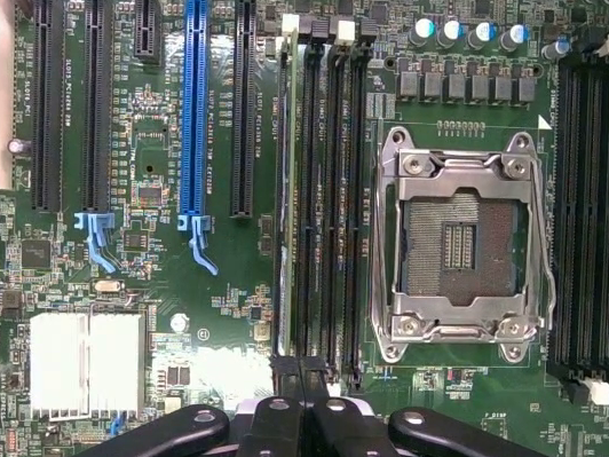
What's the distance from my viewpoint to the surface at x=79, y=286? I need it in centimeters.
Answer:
18.7 centimeters, roughly.
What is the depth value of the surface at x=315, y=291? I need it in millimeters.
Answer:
It's about 195 millimeters away.
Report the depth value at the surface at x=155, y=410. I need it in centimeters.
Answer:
19.1 centimeters.
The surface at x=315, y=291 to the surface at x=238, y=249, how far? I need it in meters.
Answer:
I get 0.038 meters.
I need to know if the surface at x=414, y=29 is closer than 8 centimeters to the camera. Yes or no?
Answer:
No
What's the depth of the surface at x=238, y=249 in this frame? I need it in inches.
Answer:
I'd say 7.6 inches.
